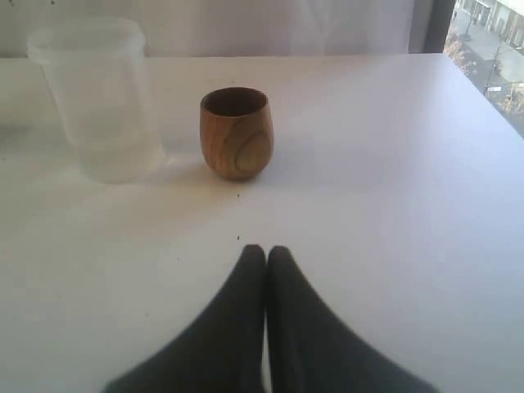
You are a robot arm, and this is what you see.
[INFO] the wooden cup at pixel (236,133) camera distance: 41 cm
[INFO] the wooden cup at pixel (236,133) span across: 8 cm
